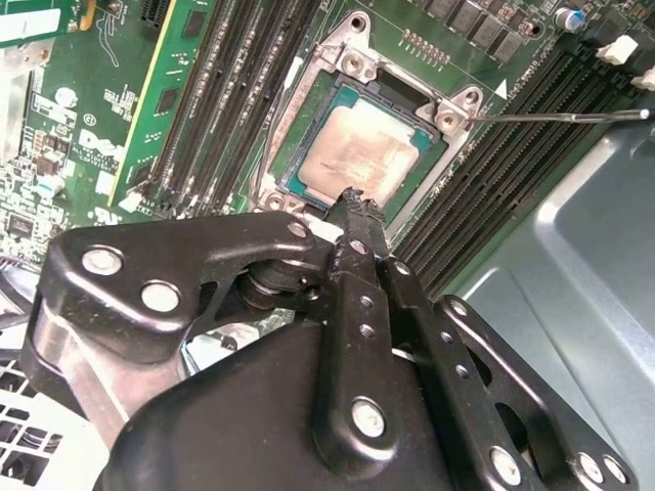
[request] Is the surface at column 320, row 255 nearer the camera than the surface at column 486, row 38, or is it the reverse? Answer in a sentence.
[reply] In the comparison between the surface at column 320, row 255 and the surface at column 486, row 38, the closer to the camera is the surface at column 320, row 255.
[request] How much more distant from the viewpoint is the surface at column 442, row 93 than the surface at column 141, row 445 (millimeters)? Answer in a sentence.
[reply] Along the optical axis, the surface at column 442, row 93 is offset behind the surface at column 141, row 445 by 119mm.
[request] What's the distance between the surface at column 413, row 369 and the surface at column 442, row 93 (millimeters)? Answer in a sentence.
[reply] The real-world distance between the surface at column 413, row 369 and the surface at column 442, row 93 is approximately 124mm.
[request] What is the true 3D distance from the surface at column 141, row 445 to the surface at column 486, row 38 (millimeters)? Answer in a sentence.
[reply] Measured point to point, the surface at column 141, row 445 and the surface at column 486, row 38 are 166mm apart.
[request] Which has the larger depth value, the surface at column 592, row 327 or the surface at column 413, row 369? Answer in a sentence.
[reply] Given the surface at column 592, row 327 and the surface at column 413, row 369, the farther one from the lens is the surface at column 592, row 327.
[request] Is the surface at column 521, row 262 nearer than 90mm to the camera or not?
[reply] no
[request] Give the 3D distance separating the surface at column 521, row 262 and the surface at column 592, row 327. In millimeters, please. Answer in a sentence.
[reply] The surface at column 521, row 262 and the surface at column 592, row 327 are 51mm apart.
